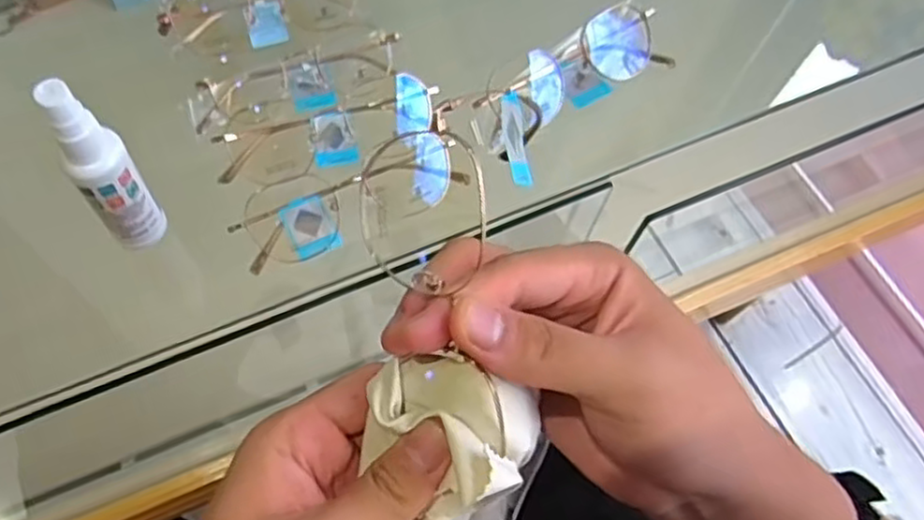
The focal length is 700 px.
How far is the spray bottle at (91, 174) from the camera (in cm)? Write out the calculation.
Opposite edges: (49, 78), (147, 247)
True size ≈ 9.4 cm
Size in pixels = sqrt((147 - 49)^2 + (247 - 78)^2) = 195 px
Distance from the camera = focal length * true size / size in pixels = 700 * 9.4 / 195 = 33.7 cm
